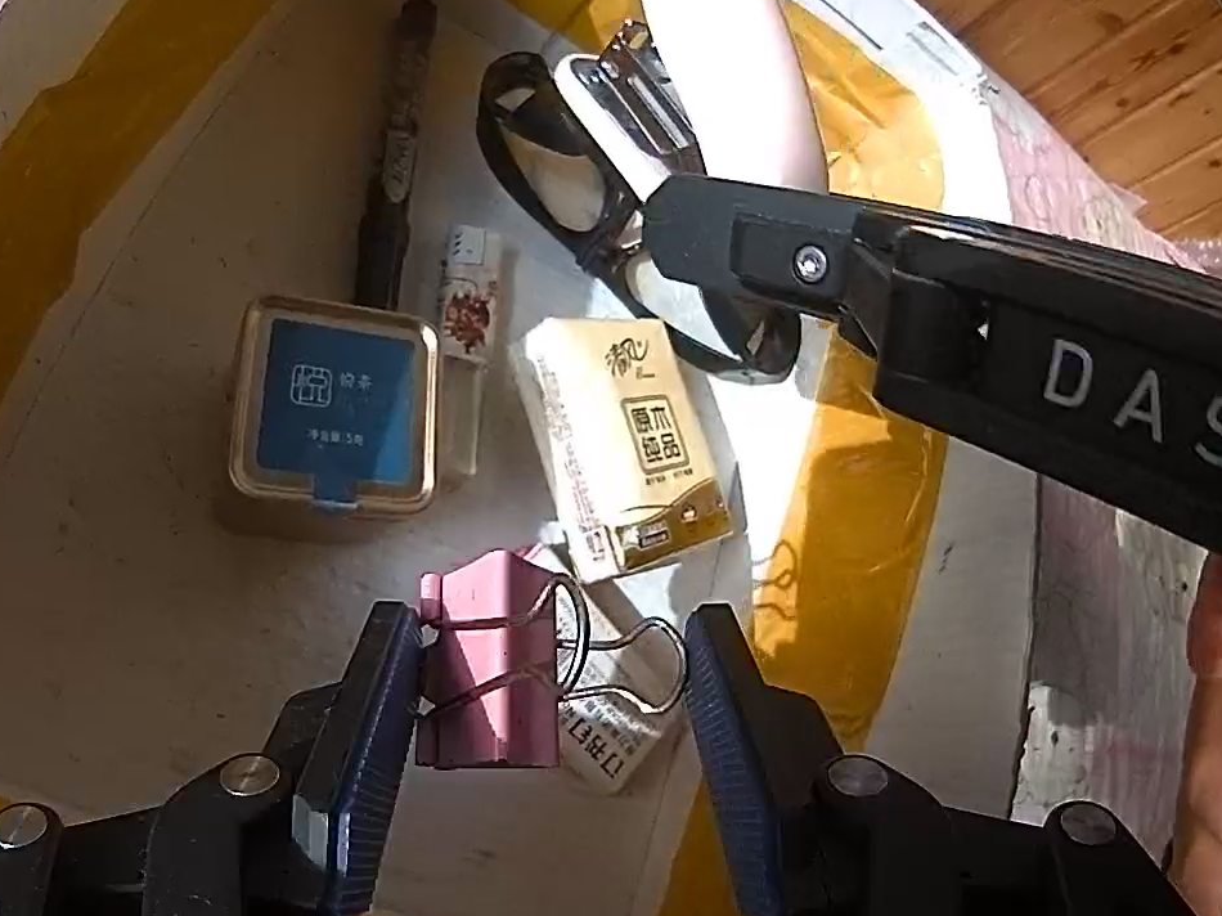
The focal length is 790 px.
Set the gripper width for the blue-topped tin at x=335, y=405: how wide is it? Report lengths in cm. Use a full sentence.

The blue-topped tin at x=335, y=405 is roughly 4.6 cm across.

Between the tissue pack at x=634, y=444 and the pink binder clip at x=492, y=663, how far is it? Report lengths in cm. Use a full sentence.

The Euclidean distance from the pink binder clip at x=492, y=663 to the tissue pack at x=634, y=444 measures 12.3 cm.

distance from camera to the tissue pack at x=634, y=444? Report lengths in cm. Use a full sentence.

The camera is separated from the tissue pack at x=634, y=444 by 22.3 cm.

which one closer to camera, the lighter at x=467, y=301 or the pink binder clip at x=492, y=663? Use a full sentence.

In the depth comparison of the lighter at x=467, y=301 and the pink binder clip at x=492, y=663, the closer one is the pink binder clip.

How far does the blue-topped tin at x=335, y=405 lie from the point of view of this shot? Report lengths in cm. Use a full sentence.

The z-distance from the camera to the blue-topped tin at x=335, y=405 is 16.9 cm.

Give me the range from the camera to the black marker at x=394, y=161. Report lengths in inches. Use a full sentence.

From the viewpoint of this photo, the black marker at x=394, y=161 is 9.4 in away.

